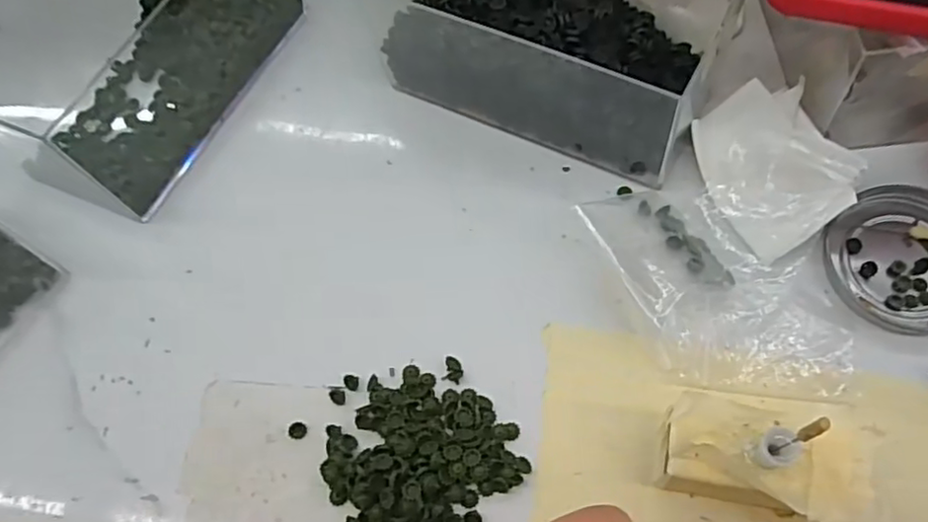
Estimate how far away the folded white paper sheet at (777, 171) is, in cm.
32.4
